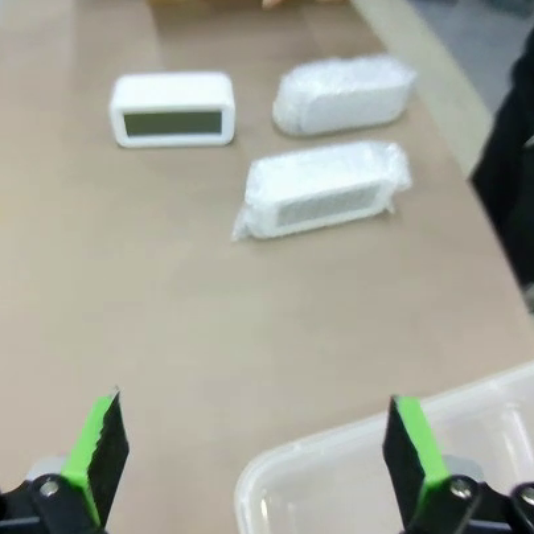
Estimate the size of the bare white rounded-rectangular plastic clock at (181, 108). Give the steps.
Actual size ≈ 13.3 cm
Opposite edges: (110, 110), (234, 108)
Size in pixels = sqrt((234 - 110)^2 + (110 - 108)^2) = 124 px
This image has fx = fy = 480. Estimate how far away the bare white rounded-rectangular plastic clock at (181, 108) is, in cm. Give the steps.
Distance = focal length * actual size / size in pixels = 480 * 13.3 / 124 = 51.5 cm
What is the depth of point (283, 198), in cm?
42.8
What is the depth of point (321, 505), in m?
0.383
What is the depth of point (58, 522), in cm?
8.3
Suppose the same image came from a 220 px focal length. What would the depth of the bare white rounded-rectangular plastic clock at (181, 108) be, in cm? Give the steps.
Distance = focal length * actual size / size in pixels = 220 * 13.3 / 124 = 23.6 cm
